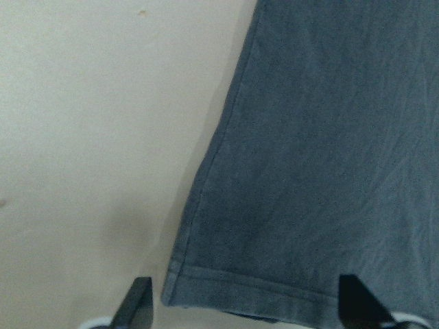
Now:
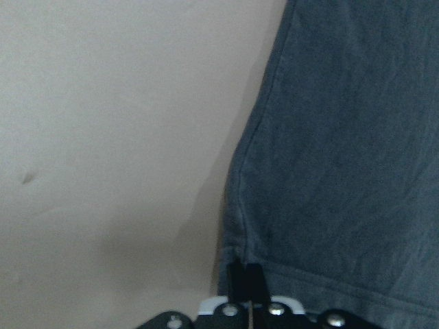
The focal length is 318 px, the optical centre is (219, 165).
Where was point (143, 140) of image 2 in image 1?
[109, 165]
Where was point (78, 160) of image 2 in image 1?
[48, 185]
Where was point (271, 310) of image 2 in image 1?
out of view
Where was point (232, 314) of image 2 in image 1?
out of view
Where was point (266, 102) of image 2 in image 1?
[225, 126]
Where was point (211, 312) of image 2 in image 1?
out of view
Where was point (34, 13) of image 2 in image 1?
out of view
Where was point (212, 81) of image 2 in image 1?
[175, 108]
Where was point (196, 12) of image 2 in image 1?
[160, 43]
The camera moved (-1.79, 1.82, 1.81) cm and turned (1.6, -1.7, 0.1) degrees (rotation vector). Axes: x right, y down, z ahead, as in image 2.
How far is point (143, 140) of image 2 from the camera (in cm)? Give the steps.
In image 1: (109, 165)
Lens distortion: small
Without the rotation = (109, 165) rotated by (-1.6, 1.7, -0.1) degrees = (119, 174)
Parallax in y = 174 − 140 = 34 px
Pixels from centre = 174 − 165 = 9 px
Depth = (focal length × move down − pixels from centre × move ahead) ÷ parallax = (318 × 1.82 − 9 × 1.81) ÷ 34 = (578.76 − 16.29) ÷ 34 = 562.47 ÷ 34 = 16.5 cm
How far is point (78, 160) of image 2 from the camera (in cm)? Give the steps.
In image 1: (48, 185)
Lens distortion: small
Without the rotation = (48, 185) rotated by (-1.6, 1.7, -0.1) degrees = (60, 194)
Parallax in y = 194 − 160 = 34 px
Pixels from centre = 194 − 165 = 29 px
Depth = (focal length × move down − pixels from centre × move ahead) ÷ parallax = (318 × 1.82 − 29 × 1.81) ÷ 34 = (578.76 − 52.49) ÷ 34 = 526.27 ÷ 34 = 15.5 cm
